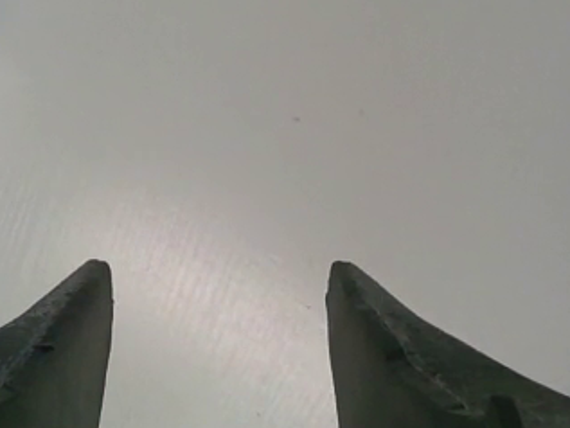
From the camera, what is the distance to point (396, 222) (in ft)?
0.919

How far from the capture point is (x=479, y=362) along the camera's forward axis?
9.5 centimetres

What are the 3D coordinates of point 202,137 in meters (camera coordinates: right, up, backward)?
(-0.036, 0.033, -0.298)

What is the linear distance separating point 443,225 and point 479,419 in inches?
8.15

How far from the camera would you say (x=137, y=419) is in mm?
345

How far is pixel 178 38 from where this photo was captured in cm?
29.0

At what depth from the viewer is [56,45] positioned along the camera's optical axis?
310 mm

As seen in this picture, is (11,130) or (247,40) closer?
(247,40)

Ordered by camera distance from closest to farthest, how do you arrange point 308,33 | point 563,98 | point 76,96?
point 563,98, point 308,33, point 76,96

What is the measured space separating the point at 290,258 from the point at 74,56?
13.2 centimetres

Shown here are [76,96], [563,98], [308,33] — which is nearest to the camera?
[563,98]

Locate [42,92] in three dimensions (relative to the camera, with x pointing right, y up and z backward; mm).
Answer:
(-113, 57, -318)

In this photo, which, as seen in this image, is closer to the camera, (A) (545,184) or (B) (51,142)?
(A) (545,184)

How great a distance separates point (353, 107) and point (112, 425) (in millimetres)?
202

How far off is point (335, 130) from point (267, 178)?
3.6cm

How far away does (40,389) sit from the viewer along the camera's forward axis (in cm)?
8.6

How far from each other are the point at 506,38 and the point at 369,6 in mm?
50

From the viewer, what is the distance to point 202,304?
317 millimetres

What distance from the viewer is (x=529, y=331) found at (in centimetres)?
27.4

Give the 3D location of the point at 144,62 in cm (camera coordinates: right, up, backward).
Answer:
(-6.1, 6.6, -29.8)

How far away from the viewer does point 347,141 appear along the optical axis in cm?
27.8

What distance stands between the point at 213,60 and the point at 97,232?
101 mm

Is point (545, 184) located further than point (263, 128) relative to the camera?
No
